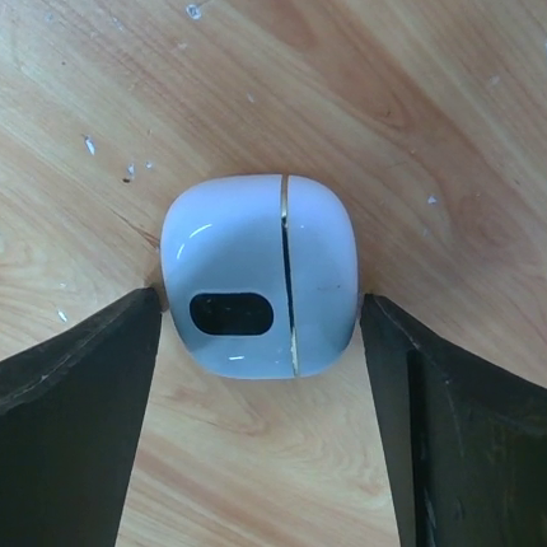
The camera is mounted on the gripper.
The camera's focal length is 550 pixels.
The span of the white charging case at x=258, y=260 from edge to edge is 4.5 cm.
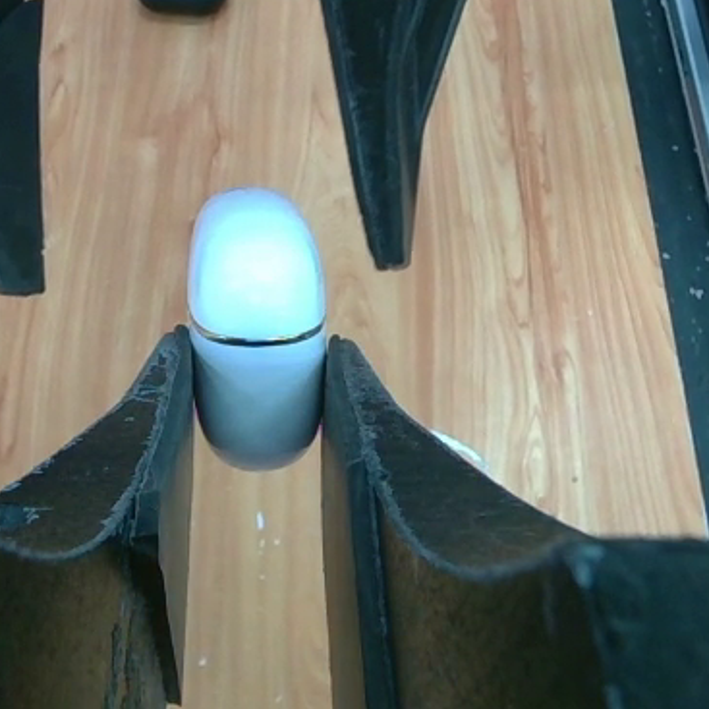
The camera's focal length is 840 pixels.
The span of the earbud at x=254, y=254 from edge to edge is 2.0 cm.
